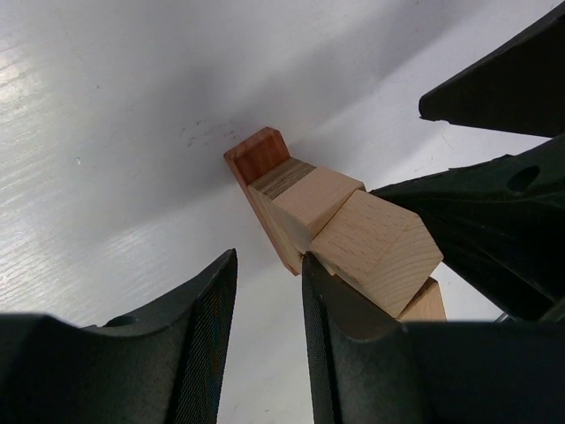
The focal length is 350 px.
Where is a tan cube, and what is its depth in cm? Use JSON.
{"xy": [377, 245], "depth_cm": 11.3}
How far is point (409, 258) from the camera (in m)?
0.116
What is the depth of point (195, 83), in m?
0.162
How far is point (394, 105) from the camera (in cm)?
22.7
